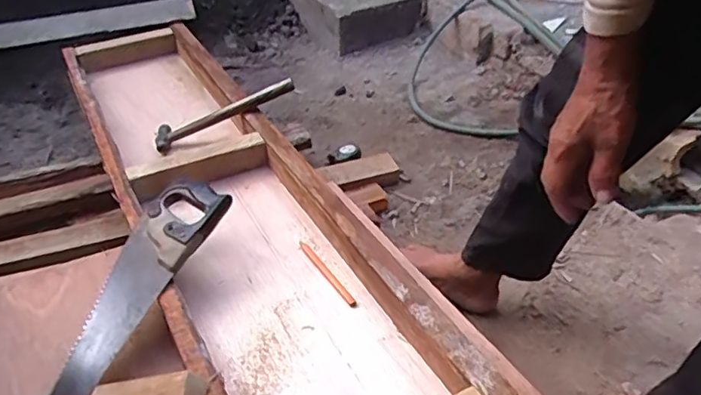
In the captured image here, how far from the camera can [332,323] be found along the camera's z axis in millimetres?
739

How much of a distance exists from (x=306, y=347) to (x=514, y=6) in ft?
4.404

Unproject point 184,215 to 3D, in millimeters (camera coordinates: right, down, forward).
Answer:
(-288, 31, 926)

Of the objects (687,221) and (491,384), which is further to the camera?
(687,221)

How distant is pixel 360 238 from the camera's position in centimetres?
79.2

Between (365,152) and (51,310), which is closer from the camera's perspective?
(51,310)

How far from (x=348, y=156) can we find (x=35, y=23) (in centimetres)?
123.5

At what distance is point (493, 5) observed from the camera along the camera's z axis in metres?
1.707

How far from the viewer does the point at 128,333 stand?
0.649 meters

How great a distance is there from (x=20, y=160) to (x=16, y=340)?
2.937 ft

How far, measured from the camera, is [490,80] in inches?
62.49

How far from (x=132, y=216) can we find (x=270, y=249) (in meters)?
0.215

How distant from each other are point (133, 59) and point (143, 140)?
0.376 m

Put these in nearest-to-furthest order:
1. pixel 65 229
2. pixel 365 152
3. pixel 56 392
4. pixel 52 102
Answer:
1. pixel 56 392
2. pixel 65 229
3. pixel 365 152
4. pixel 52 102

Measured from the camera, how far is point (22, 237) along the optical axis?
3.405ft

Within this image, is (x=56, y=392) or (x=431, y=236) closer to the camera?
(x=56, y=392)

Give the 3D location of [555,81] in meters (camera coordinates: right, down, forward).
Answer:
(0.238, -0.135, 0.692)

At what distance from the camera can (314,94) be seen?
1.624 m

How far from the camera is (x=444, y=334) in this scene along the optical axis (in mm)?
658

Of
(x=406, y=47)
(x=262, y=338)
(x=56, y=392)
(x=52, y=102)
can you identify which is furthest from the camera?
(x=406, y=47)

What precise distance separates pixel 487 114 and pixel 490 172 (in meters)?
0.240

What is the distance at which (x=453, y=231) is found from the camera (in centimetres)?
116.5

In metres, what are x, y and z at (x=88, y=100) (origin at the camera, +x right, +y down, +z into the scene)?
(-0.533, -0.196, 1.083)
